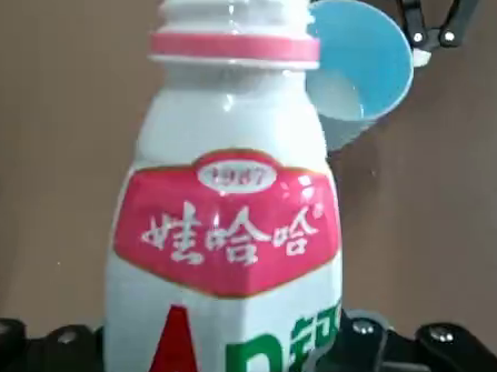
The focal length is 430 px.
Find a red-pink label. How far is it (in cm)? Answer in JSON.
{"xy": [232, 223], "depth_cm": 8.6}
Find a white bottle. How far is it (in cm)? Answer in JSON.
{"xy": [222, 273], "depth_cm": 8.5}
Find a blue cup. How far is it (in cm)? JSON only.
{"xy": [361, 79], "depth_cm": 29.5}
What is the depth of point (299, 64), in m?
0.09
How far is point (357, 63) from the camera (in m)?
0.29
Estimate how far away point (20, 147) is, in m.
0.29
